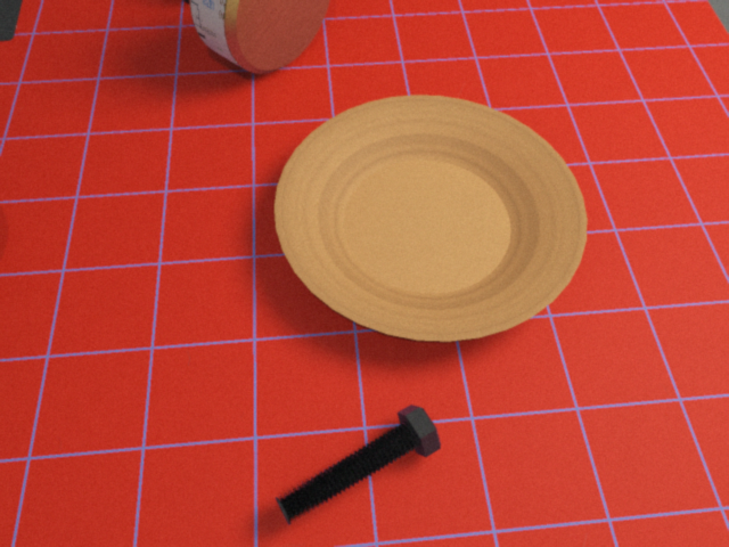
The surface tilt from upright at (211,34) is 7°.
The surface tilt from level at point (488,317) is 28°.
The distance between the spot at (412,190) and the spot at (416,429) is 13.4 cm.
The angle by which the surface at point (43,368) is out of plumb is 90°.
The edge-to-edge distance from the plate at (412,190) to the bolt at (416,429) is 2.7 cm.
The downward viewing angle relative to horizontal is 57°.
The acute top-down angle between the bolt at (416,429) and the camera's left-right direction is 31°.
